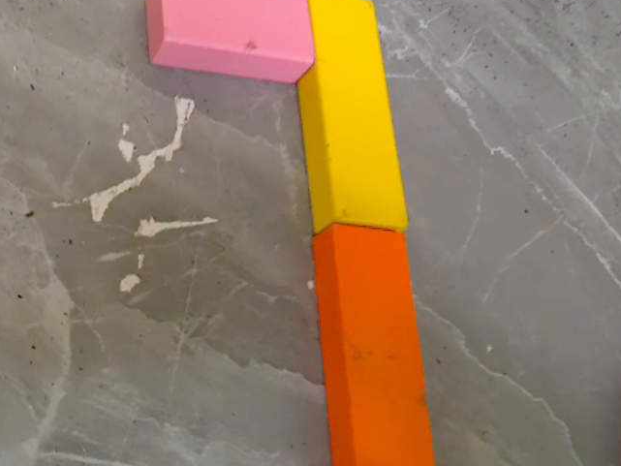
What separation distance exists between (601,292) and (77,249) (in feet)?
0.73

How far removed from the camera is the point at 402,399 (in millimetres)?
231

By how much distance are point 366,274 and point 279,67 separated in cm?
7.9

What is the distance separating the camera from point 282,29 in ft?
0.85

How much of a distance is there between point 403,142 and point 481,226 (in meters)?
0.04

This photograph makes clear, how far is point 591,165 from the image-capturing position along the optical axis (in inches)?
13.79

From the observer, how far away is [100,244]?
20.5cm

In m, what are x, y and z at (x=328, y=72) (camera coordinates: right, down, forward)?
(0.003, -0.055, 0.266)

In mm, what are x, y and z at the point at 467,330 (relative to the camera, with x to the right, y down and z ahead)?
(53, 36, 276)

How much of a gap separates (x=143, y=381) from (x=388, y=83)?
0.15 metres

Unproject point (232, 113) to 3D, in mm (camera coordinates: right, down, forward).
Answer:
(-31, -41, 254)

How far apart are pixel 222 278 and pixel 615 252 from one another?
186mm

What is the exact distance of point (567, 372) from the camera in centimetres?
29.6

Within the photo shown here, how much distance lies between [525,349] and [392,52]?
12.4cm

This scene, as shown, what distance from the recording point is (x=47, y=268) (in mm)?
192

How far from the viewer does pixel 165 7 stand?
235 millimetres

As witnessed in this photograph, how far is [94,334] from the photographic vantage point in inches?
7.59

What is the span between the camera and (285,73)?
26.5 centimetres
